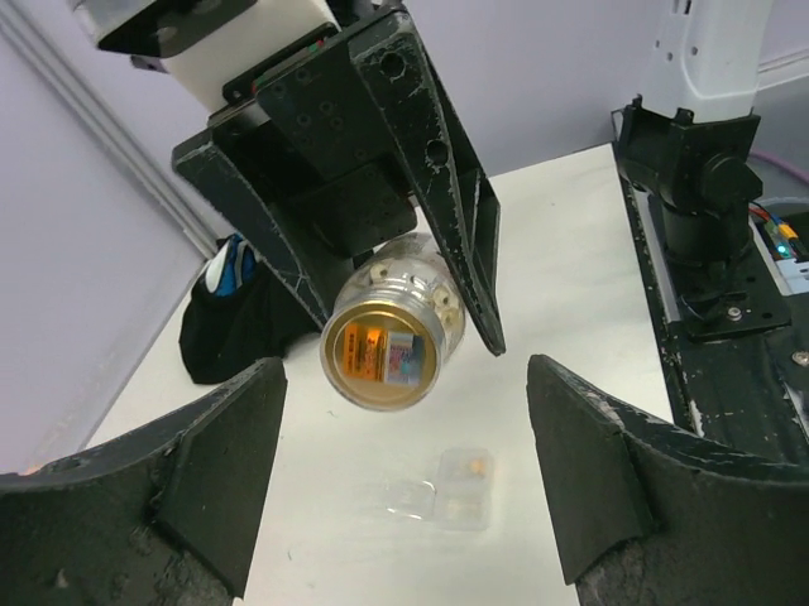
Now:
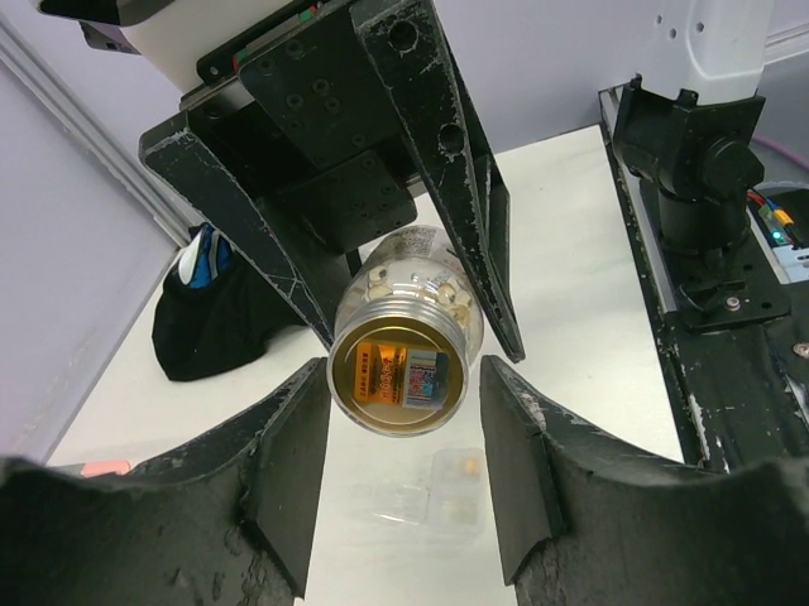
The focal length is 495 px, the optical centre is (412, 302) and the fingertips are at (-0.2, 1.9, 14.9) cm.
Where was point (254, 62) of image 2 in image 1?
[269, 87]
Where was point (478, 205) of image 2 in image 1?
[461, 211]
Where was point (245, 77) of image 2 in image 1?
[262, 99]
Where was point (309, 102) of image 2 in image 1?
[316, 121]
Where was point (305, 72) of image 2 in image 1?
[312, 95]
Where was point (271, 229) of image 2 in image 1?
[280, 230]
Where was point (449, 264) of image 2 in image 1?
[435, 263]
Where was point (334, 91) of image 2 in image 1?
[338, 111]
